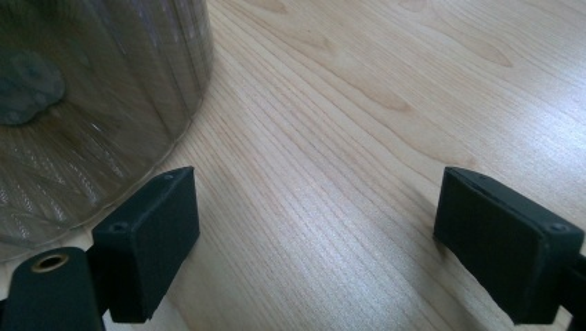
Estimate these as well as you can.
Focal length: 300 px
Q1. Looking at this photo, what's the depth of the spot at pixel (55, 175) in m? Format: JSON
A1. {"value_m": 0.087}

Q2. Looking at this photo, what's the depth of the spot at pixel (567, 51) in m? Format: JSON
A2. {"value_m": 0.141}

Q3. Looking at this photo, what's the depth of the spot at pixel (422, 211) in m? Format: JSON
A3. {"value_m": 0.104}

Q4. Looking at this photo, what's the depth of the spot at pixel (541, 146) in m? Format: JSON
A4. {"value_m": 0.116}

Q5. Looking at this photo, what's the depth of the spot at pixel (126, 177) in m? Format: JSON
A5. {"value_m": 0.104}

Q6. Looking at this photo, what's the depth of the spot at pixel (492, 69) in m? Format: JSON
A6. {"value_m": 0.136}

